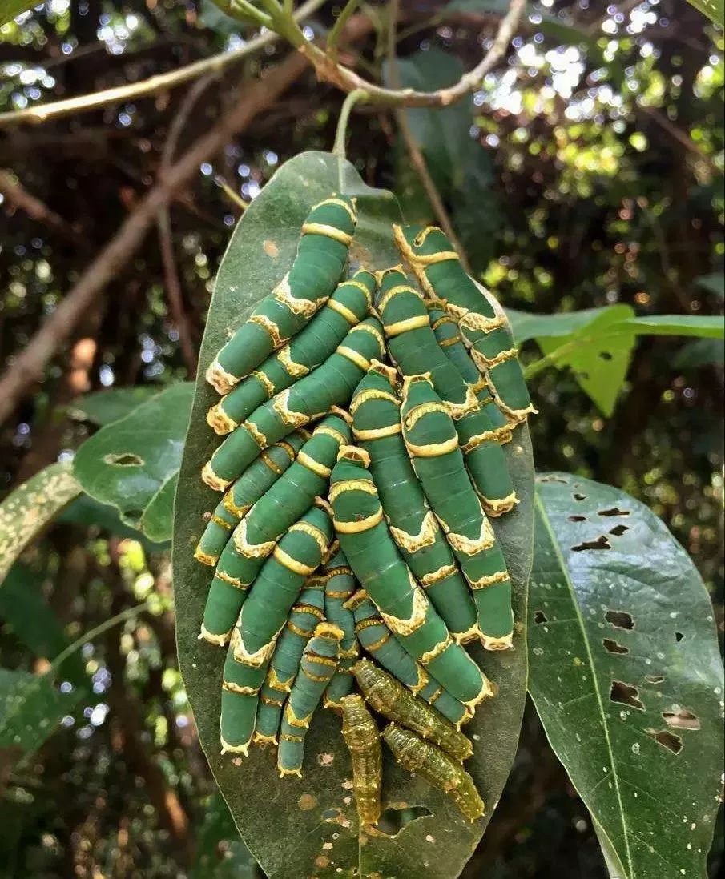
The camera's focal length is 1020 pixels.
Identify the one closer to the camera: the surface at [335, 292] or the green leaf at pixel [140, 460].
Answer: the surface at [335, 292]
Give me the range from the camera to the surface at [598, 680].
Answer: 172 mm
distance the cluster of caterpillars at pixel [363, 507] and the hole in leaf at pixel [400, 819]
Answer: 54 mm
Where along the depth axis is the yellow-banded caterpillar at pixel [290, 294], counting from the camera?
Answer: 157 mm
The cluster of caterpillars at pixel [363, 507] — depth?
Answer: 149 mm
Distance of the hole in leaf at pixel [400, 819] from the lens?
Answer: 164 mm
